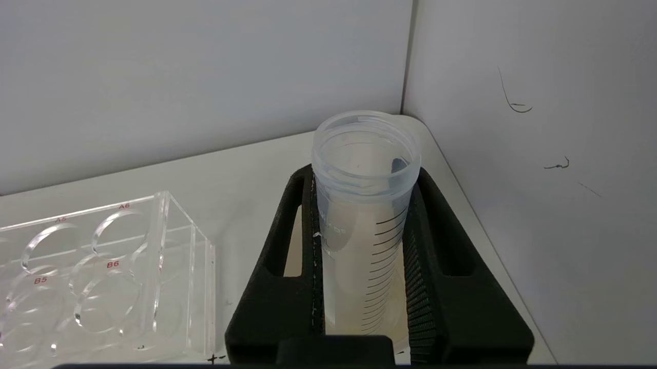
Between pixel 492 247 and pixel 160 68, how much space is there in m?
0.276

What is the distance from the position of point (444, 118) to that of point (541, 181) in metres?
0.109

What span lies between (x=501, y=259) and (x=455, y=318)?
0.601 ft

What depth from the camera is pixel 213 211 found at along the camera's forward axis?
26.9 cm

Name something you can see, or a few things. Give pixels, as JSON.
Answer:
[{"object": "clear graduated test tube", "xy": [365, 204]}]

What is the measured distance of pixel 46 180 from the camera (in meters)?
0.310

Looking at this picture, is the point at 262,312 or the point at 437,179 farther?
the point at 437,179

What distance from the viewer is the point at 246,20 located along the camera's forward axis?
0.237 m

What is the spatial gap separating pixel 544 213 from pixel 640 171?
0.057 meters

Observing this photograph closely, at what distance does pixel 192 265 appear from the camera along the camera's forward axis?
0.234 meters

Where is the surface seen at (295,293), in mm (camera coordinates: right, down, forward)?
(-8, 24, 77)

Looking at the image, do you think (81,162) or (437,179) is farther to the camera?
(81,162)

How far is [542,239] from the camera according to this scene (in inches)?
7.02

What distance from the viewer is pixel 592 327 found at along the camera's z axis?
157 millimetres

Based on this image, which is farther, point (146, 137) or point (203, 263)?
point (146, 137)

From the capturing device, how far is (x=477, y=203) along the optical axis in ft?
0.794

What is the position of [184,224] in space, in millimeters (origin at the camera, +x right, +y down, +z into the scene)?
(-111, 27, 253)

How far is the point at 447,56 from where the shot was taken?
233 millimetres
